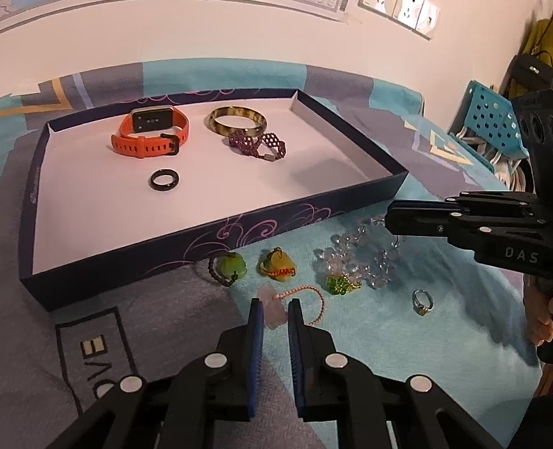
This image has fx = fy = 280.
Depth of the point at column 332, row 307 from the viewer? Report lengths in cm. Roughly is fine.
16 cm
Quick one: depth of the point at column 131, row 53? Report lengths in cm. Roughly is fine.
27 cm
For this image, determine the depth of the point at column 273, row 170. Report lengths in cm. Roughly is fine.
24 cm
